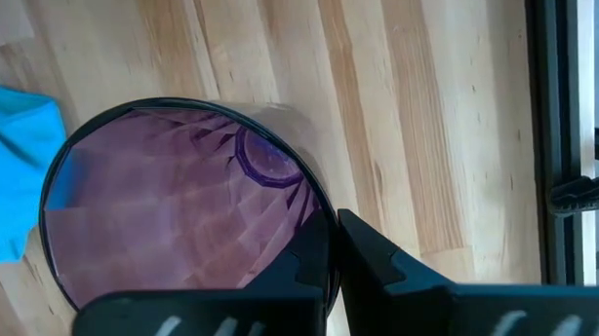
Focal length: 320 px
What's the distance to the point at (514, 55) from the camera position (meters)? 0.227 m
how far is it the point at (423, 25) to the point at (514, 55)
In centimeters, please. 7.1 cm
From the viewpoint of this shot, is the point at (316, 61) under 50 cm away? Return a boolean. true
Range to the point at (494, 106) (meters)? 0.237 m
